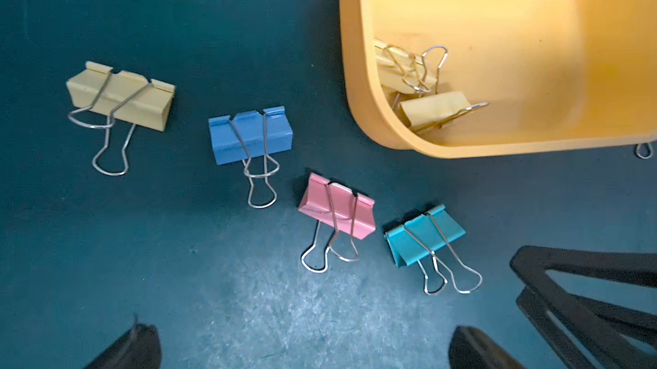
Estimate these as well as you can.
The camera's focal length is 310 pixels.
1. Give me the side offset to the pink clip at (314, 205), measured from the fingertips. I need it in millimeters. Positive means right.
+6
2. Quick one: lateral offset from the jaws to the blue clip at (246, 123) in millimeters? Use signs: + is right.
-38
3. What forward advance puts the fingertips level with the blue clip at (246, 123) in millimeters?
132
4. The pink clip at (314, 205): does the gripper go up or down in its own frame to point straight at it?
down
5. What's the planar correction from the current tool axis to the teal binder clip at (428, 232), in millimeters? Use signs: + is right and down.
[+91, +55]
